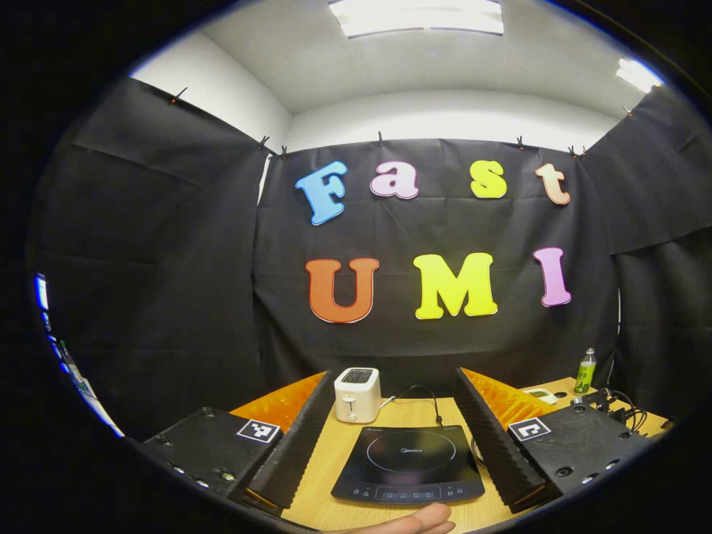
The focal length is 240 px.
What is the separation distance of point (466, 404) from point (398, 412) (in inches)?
28.38

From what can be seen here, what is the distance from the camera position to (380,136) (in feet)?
3.903

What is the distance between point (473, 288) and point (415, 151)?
85.1 centimetres

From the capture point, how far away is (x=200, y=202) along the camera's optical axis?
821 millimetres

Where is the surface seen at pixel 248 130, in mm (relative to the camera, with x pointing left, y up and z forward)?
(1009, 1326, 1598)

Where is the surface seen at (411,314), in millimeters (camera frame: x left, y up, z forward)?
(-219, -218, 908)

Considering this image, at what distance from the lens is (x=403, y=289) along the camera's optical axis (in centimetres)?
93.7

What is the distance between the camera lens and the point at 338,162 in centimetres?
115.0

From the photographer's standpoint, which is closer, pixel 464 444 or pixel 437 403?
pixel 464 444

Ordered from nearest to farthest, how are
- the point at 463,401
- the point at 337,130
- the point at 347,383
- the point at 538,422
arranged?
the point at 538,422, the point at 463,401, the point at 347,383, the point at 337,130

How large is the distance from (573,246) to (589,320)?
1.361 feet

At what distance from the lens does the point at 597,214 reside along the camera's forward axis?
0.742m

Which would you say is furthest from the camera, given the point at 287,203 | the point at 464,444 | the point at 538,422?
the point at 287,203

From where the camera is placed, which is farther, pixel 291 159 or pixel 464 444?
pixel 291 159

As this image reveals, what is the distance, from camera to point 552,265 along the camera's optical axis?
2.530 feet

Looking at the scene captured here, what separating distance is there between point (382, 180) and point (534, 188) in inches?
32.01

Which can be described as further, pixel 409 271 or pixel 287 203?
pixel 287 203

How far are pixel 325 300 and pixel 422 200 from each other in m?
0.663

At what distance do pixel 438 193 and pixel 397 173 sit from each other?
23.7 cm

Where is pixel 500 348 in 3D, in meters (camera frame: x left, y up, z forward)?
(-0.562, -0.373, 0.761)

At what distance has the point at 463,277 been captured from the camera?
89.7 cm

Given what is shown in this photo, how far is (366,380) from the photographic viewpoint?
0.642m

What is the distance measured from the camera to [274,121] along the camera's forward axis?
6.235ft
